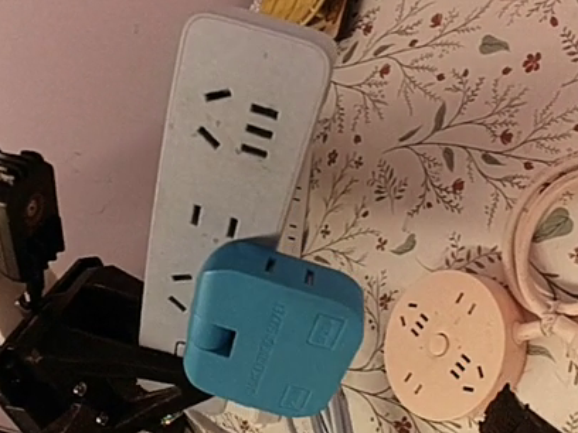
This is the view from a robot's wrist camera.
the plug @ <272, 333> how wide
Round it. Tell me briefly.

Approximately 2 inches.

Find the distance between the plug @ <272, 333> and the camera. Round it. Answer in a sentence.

The depth is 6 inches.

